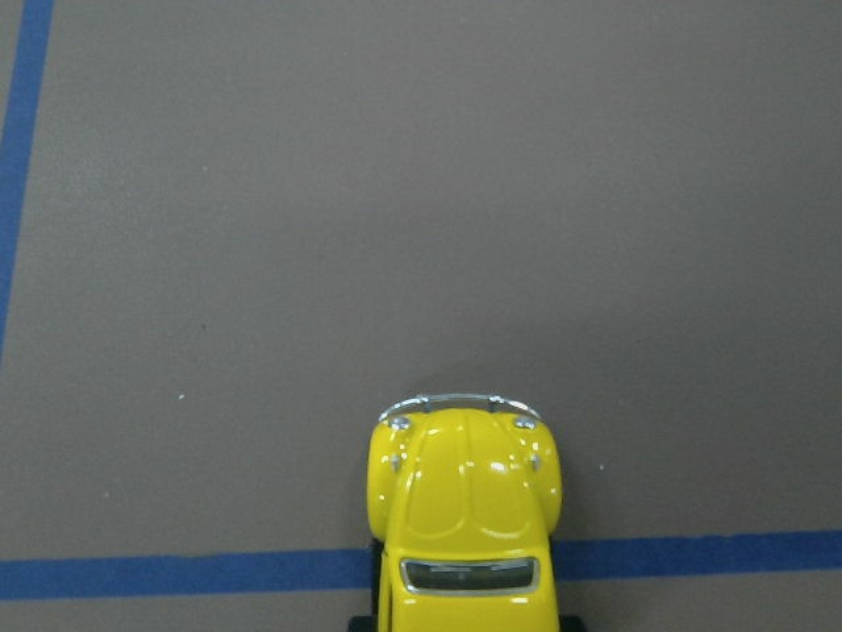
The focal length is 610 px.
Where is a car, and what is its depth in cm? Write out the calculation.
Location: (463, 494)
Endpoints: (367, 512), (559, 512)
Size in pixels = 559 − 367 = 192 px
Actual size ≈ 4.4 cm
Distance from the camera = focal length × actual size / size in pixels = 610 × 4.4 / 192 = 14.0 cm
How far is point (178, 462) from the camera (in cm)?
17.2
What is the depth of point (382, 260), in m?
0.188
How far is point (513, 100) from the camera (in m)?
0.203
